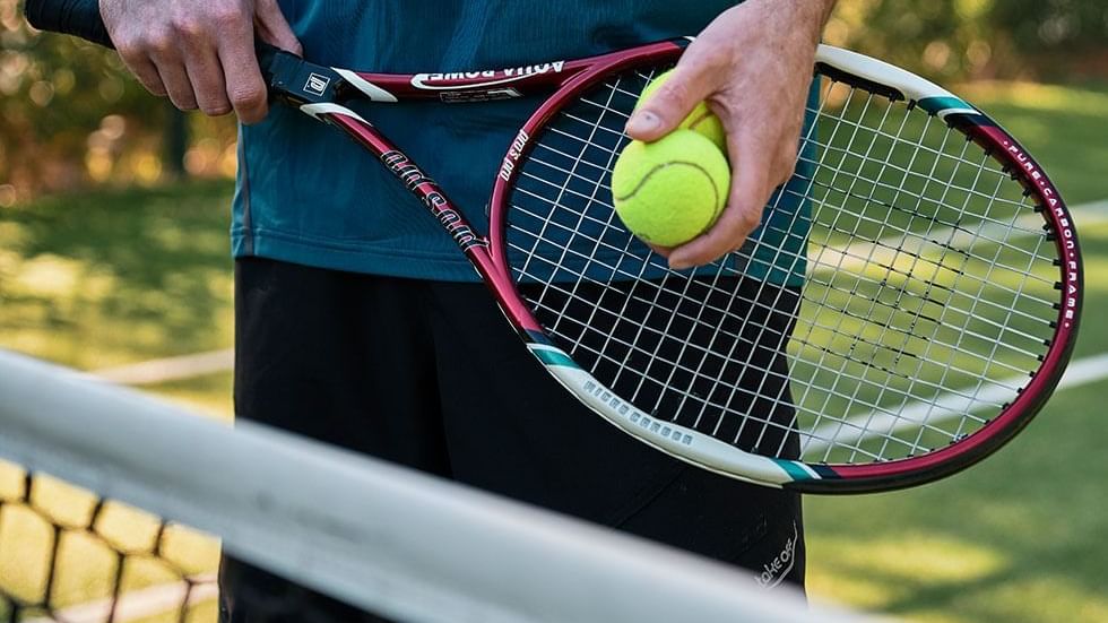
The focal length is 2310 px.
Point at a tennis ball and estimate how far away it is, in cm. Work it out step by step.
Position in the image: (671, 187)
Edges: (617, 214), (726, 158)
Apparent span = √((726 - 617)² + (214 - 158)²) = 123 px
True span ≈ 6.5 cm
Distance from the camera = focal length × true span / apparent span = 2310 × 6.5 / 123 = 122.1 cm
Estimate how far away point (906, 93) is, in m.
1.32
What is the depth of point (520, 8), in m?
1.30
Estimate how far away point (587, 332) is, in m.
1.31
